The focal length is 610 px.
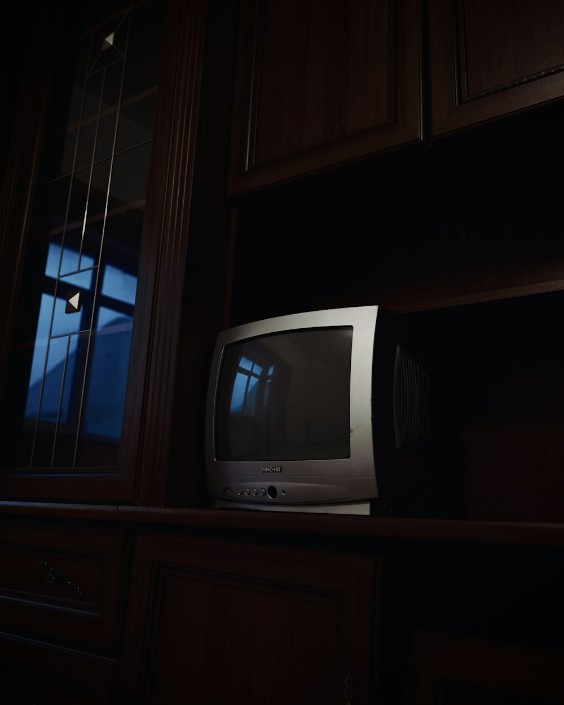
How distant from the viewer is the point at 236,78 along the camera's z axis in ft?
4.93

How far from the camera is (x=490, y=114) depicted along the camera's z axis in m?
1.08

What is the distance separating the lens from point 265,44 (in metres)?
1.47

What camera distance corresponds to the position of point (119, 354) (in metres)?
1.40

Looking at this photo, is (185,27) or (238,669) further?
(185,27)

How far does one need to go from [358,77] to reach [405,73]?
0.37ft

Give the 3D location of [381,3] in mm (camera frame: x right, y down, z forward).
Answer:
(210, -736, 1281)

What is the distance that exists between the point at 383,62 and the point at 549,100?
0.36 metres

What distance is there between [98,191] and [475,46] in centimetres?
97

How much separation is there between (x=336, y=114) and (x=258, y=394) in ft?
2.04

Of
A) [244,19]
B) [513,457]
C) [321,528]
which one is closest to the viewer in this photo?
[321,528]

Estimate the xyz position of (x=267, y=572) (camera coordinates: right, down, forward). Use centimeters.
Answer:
(-2, 33, 91)

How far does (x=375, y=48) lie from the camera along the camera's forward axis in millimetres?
1264

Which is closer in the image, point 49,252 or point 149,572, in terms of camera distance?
point 149,572

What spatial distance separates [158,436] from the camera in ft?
4.02

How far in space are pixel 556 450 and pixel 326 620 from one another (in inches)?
25.9

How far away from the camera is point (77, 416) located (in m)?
1.44

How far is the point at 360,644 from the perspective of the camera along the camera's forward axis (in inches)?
30.8

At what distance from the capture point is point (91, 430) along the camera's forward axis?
4.57 feet

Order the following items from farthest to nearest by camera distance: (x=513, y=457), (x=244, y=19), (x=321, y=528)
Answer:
(x=244, y=19)
(x=513, y=457)
(x=321, y=528)

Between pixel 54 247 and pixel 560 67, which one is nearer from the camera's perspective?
pixel 560 67

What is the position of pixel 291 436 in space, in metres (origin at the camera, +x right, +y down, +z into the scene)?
(0.02, 0.15, 1.11)

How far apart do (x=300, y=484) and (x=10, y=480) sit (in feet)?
2.72
